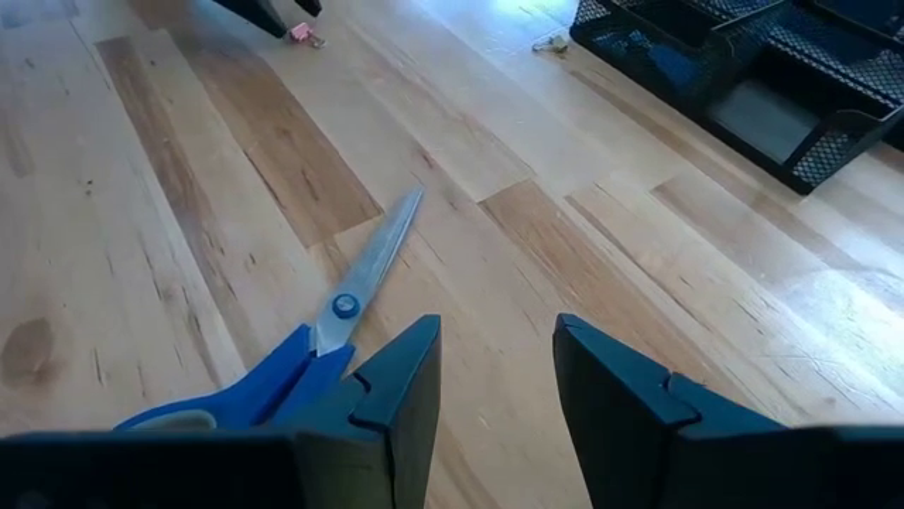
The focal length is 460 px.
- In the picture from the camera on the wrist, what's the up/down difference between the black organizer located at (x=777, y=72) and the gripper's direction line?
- Nudge it 0.064 m up.
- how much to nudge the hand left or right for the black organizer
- My estimate is 0.224 m right.
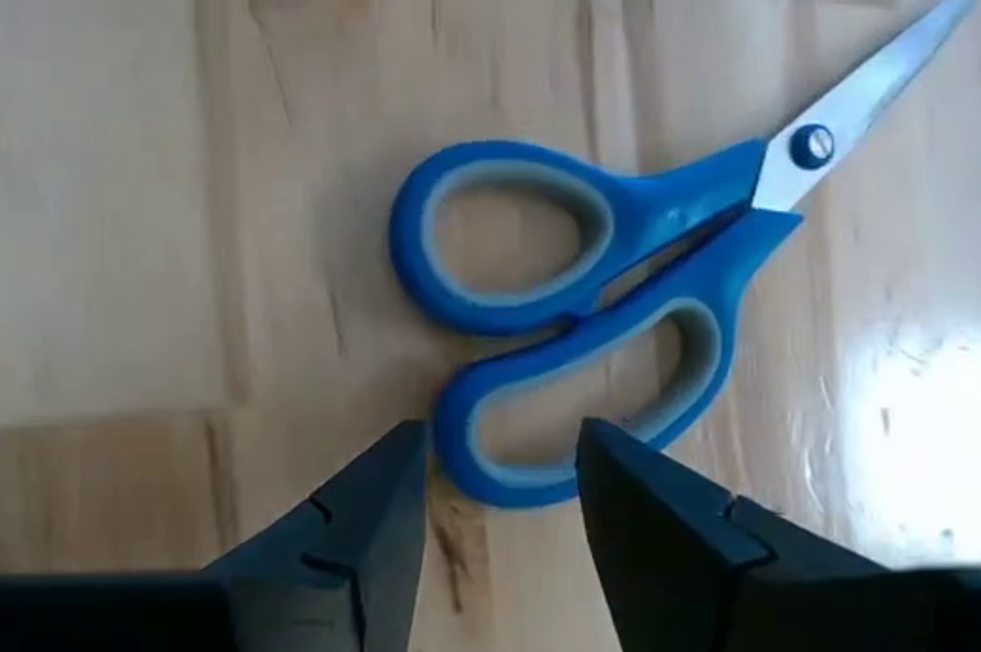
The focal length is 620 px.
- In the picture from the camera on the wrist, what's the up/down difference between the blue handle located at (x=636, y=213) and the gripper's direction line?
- Nudge it 0.035 m up.
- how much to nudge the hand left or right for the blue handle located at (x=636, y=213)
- My estimate is 0.029 m right.
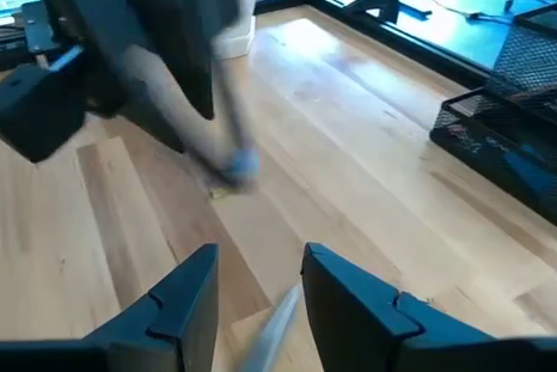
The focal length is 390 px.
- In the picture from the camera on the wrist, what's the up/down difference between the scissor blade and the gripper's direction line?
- Nudge it 0.107 m down.
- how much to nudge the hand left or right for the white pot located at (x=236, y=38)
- My estimate is 0.002 m left.
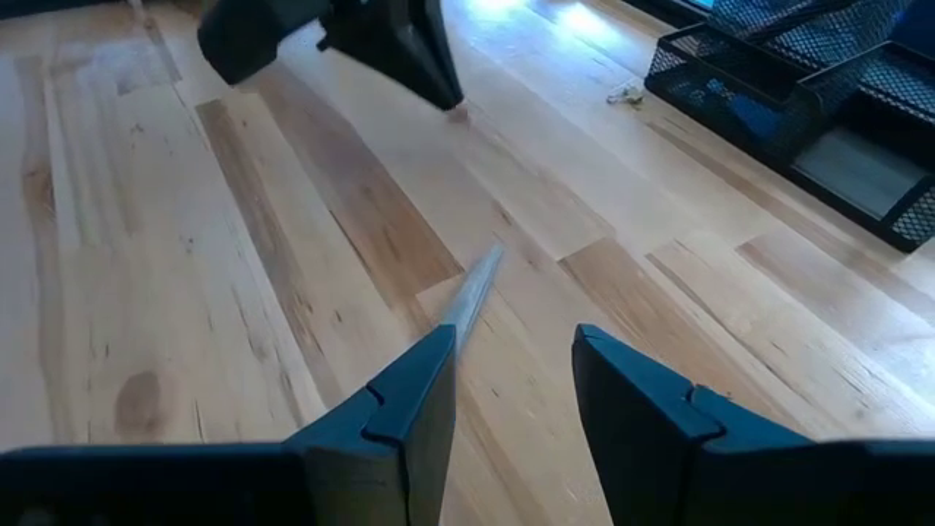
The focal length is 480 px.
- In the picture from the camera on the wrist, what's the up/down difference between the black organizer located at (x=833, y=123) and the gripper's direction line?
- Nudge it 0.032 m up.
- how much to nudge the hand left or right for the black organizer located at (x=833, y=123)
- My estimate is 0.243 m right.
